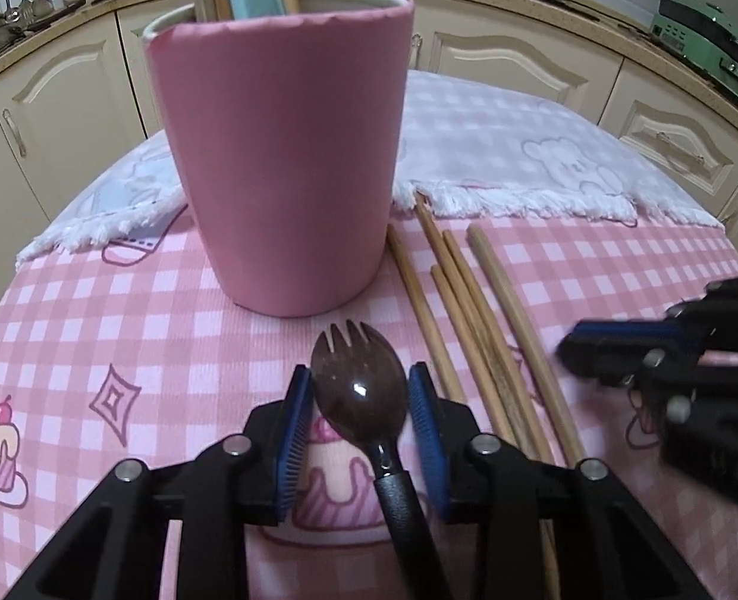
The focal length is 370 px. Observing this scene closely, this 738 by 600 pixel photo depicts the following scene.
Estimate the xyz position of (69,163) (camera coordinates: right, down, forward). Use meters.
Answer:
(-0.811, -0.361, 0.693)

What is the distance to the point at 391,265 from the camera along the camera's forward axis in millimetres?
164

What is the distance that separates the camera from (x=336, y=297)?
0.142 m

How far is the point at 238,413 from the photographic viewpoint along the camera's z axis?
0.120 meters

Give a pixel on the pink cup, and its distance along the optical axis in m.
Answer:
[284,153], 0.084 m

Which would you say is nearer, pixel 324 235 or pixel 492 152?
pixel 324 235

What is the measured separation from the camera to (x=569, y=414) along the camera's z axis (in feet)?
0.404

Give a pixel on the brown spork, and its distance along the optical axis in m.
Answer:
[358,400], 0.115 m

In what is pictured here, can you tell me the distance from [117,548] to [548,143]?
31.9cm

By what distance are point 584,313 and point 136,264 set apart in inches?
8.63

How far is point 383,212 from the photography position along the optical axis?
0.129m

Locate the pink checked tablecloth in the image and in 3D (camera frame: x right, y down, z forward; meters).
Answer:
(76, 326), at (-0.135, 0.014, 0.130)

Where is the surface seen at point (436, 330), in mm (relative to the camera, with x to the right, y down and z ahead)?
(27, 12, 143)

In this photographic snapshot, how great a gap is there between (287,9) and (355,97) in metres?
0.065

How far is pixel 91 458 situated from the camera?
100 mm

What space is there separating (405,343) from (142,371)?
0.348 feet

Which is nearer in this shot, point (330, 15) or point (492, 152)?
point (330, 15)

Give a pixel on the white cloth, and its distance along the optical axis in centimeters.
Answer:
[522,165], 21.8 centimeters

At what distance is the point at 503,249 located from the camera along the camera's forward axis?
0.174 meters

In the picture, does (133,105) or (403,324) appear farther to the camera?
(133,105)

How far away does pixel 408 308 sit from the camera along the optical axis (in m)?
0.151
